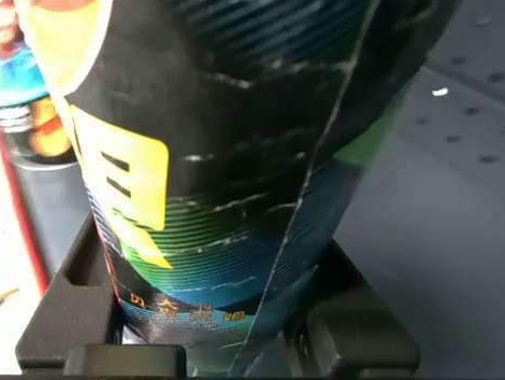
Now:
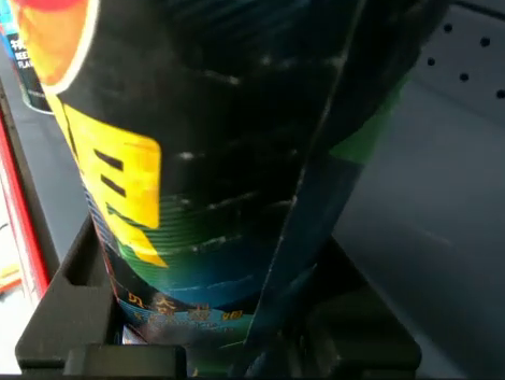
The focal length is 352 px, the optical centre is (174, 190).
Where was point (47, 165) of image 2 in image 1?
[50, 205]
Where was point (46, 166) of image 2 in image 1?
[49, 206]
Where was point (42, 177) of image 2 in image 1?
[45, 217]
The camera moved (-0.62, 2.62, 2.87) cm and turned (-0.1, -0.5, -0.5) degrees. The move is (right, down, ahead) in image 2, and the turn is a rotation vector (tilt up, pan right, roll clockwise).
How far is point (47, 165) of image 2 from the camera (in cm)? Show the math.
Same point in image 1: (50, 205)
Lens distortion: small
Without the rotation = (50, 205) rotated by (0.1, 0.5, 0.5) degrees = (53, 203)
Disparity in y = 203 − 165 = 38 px
Pixels from centre = 203 − 190 = 13 px
Depth = (focal length × move down − pixels from centre × move ahead) / disparity = (352 × 2.62 − 13 × 2.87) / 38 = (922.24 − 37.31) / 38 = 884.93 / 38 = 23.3 cm
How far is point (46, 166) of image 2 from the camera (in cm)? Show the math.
Same point in image 1: (49, 206)
Lens distortion: small
Without the rotation = (49, 206) rotated by (0.1, 0.5, 0.5) degrees = (52, 204)
Disparity in y = 204 − 166 = 38 px
Pixels from centre = 204 − 190 = 14 px
Depth = (focal length × move down − pixels from centre × move ahead) / disparity = (352 × 2.62 − 14 × 2.87) / 38 = (922.24 − 40.18) / 38 = 882.06 / 38 = 23.2 cm
